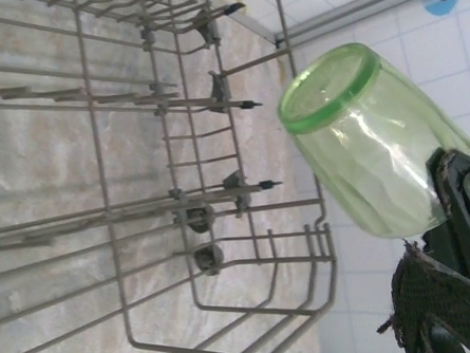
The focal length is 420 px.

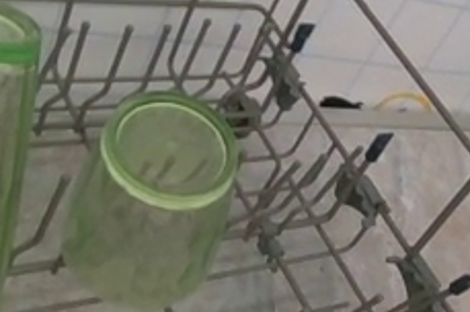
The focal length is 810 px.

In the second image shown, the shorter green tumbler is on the left.
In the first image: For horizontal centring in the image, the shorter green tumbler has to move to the left.
